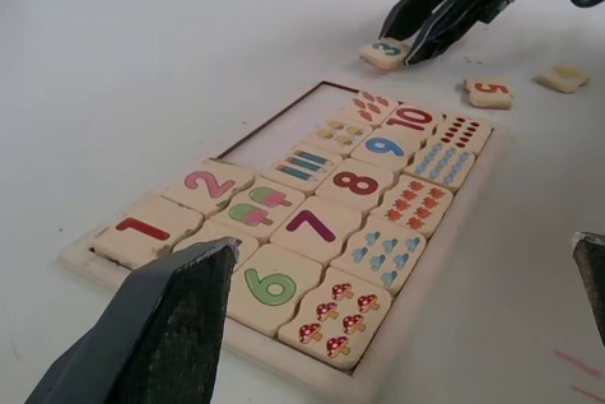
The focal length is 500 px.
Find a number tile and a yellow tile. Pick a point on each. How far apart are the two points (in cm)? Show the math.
Number tile: at (213, 182), depth ≈ 22.4 cm
Yellow tile: at (148, 232), depth ≈ 19.5 cm
Difference across the image ≈ 2.7 cm
Depth difference = 22.4 - 19.5 = 2.9 cm
Distance = sqrt(difference across the image^2 + depth difference^2) = sqrt(2.7^2 + 2.9^2) = 4.0 cm
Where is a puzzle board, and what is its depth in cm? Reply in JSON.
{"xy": [347, 219], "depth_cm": 21.2}
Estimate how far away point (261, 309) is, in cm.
17.1
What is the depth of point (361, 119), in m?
0.28
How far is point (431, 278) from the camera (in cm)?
19.4
